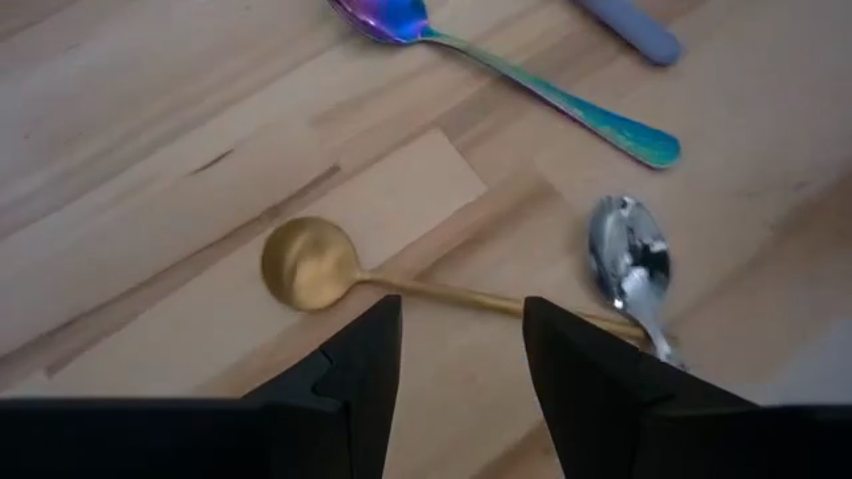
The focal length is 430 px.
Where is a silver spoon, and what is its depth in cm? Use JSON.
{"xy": [629, 246], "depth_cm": 17.9}
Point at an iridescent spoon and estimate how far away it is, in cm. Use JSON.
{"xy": [392, 20], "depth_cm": 21.4}
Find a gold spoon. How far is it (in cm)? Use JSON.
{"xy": [312, 270], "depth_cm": 19.0}
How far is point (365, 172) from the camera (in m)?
0.21
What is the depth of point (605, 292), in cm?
18.4
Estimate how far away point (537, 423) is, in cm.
17.4
